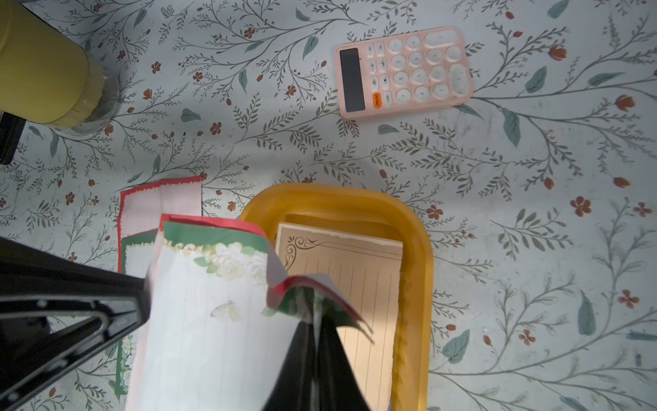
Based on the photo, the length of the pink calculator is estimated at fourteen centimetres.
The pink calculator is roughly nine centimetres across.
